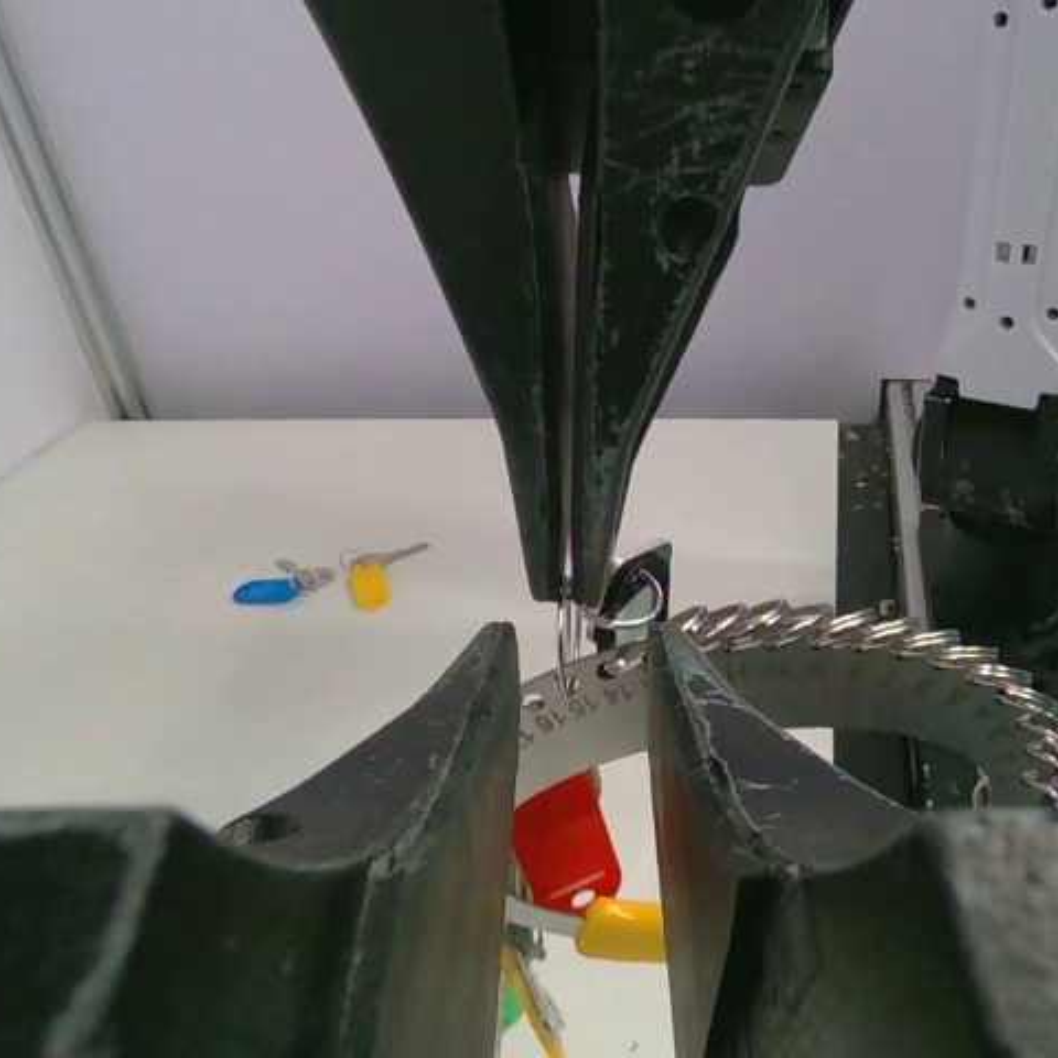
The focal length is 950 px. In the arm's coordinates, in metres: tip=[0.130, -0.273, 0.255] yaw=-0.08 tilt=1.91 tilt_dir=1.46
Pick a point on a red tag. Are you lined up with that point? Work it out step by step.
Red tag: pixel (567, 834)
Going straight down, the gripper lands at: (580, 646)
Offset right in the image ≈ -0.011 m
Offset up in the image ≈ 0.023 m (as if seen from straight overhead; perspective puts the point's pixel below the landing spot)
Image right, in the arm's axes = (cos(yaw), sin(yaw)) = (cos(-0.08), sin(-0.08)) = (0.997, -0.080)
Image up, in the arm's axes = (-sin(yaw), cos(yaw)) = (0.080, 0.997)
Move = offset right · image right + offset up · image up = -0.011 · (0.997, -0.080) + 0.023 · (0.080, 0.997) = (-0.009, 0.024) m
Goal = tip + move = (0.130, -0.273) + (-0.009, 0.024) = (0.121, -0.249) m
Length of the move = √((-0.009)² + 0.024²) = 0.026 m
Lined up (within 0.02 m)? 0.026 ≥ 0.02, so no
